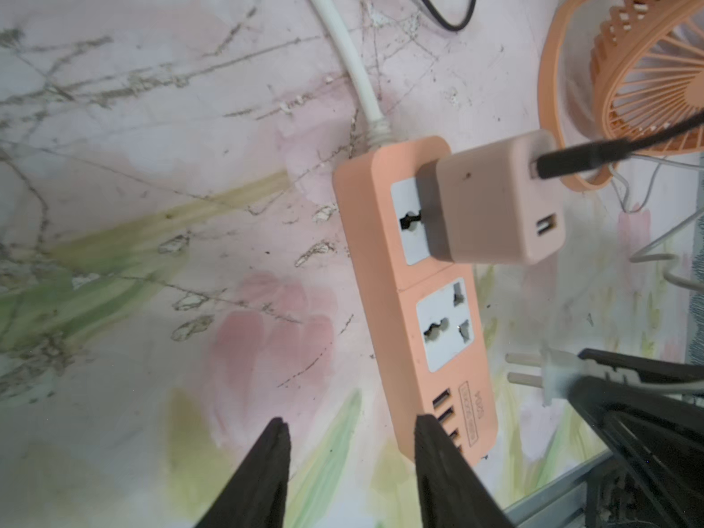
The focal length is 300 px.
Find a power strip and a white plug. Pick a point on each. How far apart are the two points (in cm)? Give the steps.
Power strip: pixel (419, 298), depth ~ 13.5 cm
White plug: pixel (562, 367), depth ~ 13.9 cm
Gap in the image plane ~ 7.4 cm
Depth gap = 13.9 - 13.5 = 0.4 cm
Distance = sqrt(gap in the image plane**2 + depth gap**2) = sqrt(7.4**2 + 0.4**2) = 7.4 cm
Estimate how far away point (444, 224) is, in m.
0.12
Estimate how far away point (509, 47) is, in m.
0.21
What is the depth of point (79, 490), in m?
0.10
